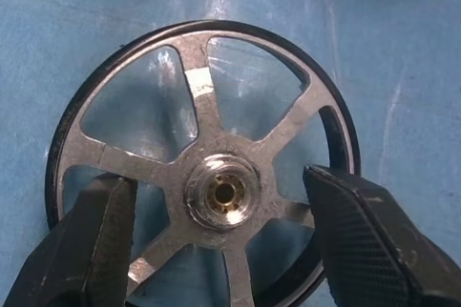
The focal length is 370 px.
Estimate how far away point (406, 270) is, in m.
0.062
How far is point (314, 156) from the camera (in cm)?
12.9
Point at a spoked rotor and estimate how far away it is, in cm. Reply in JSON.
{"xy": [204, 182], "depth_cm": 9.7}
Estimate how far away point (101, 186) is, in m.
0.088
